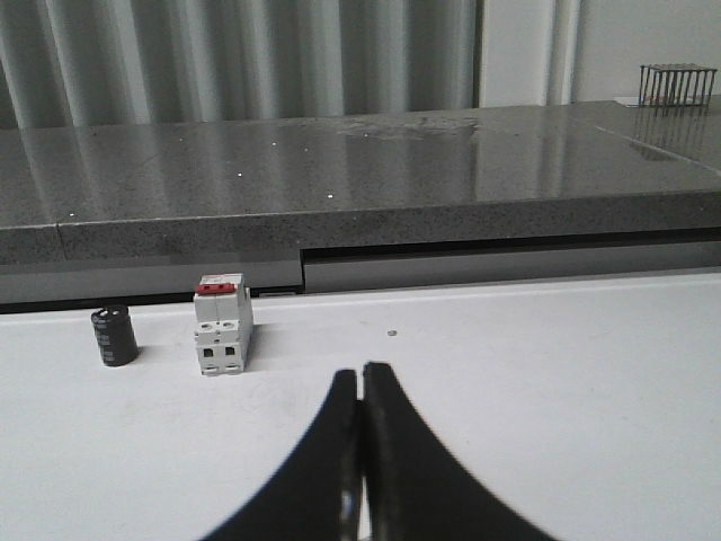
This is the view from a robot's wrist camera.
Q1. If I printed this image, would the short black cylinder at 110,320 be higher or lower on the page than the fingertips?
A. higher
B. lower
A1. A.

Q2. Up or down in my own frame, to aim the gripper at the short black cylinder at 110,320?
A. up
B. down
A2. B.

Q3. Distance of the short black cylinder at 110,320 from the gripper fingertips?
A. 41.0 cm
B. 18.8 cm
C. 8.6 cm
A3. A.

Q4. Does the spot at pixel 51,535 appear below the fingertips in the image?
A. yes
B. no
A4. A.

